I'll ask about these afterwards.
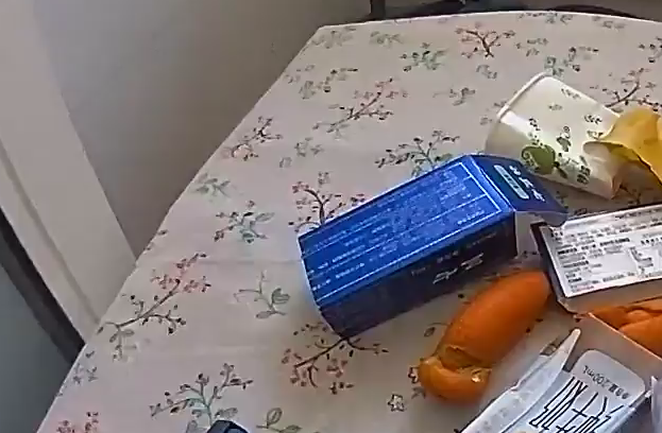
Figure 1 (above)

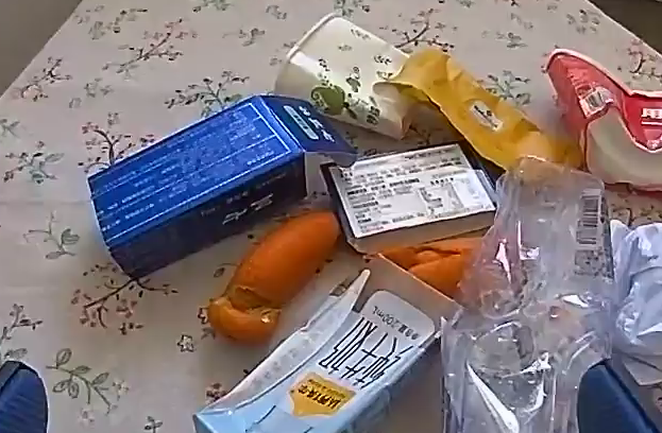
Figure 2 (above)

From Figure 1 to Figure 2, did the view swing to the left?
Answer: no
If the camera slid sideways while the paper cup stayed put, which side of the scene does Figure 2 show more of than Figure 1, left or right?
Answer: right
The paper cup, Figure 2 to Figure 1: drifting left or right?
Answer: right
